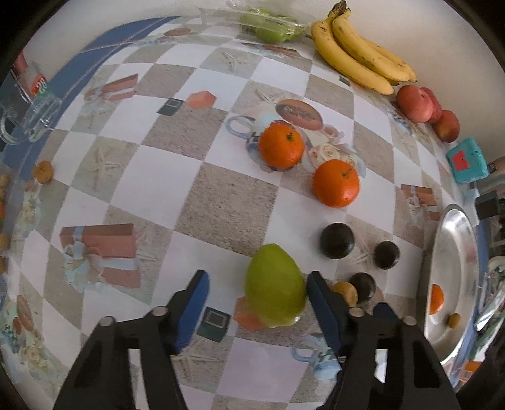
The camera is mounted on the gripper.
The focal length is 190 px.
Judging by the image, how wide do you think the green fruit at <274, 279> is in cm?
about 3.7 cm

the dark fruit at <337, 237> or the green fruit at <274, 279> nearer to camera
the green fruit

